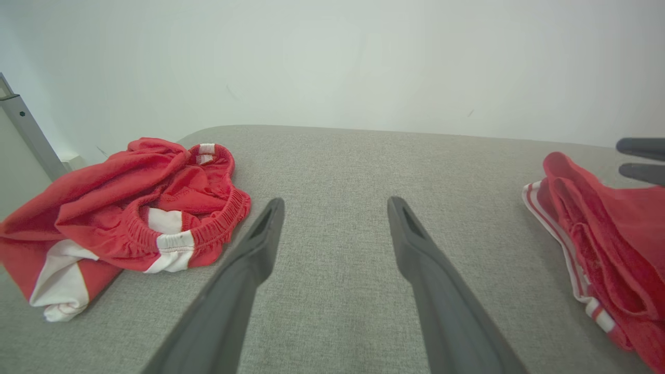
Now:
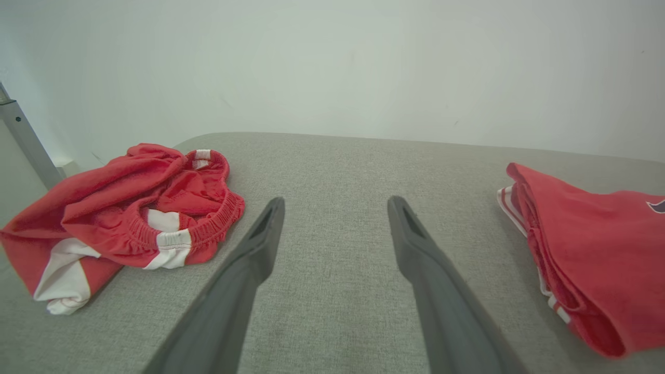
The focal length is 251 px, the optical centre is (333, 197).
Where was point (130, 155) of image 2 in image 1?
[130, 149]
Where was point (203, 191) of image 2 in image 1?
[208, 188]
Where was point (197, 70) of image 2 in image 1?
[201, 61]
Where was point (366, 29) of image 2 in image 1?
[376, 15]
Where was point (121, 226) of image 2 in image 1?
[120, 227]
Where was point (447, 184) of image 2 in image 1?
[466, 180]
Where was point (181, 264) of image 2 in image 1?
[183, 267]
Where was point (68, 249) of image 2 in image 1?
[65, 251]
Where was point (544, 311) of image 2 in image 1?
[580, 320]
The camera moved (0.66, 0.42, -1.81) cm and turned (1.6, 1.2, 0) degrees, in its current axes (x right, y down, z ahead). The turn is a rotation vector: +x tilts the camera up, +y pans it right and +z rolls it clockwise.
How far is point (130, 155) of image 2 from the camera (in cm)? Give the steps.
Match in image 1: (130, 149)
Lens distortion: too large to triangulate
Estimated depth ≈ 29.2 cm
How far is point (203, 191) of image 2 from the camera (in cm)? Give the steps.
Match in image 1: (208, 188)
Lens distortion: small
With the camera's turn undone = (208, 188) rotated by (-1.6, -1.2, 0) degrees = (201, 195)
Shift in y = 195 - 191 = 4 px, too small to triangulate
Estimated depth ≈ 28.4 cm
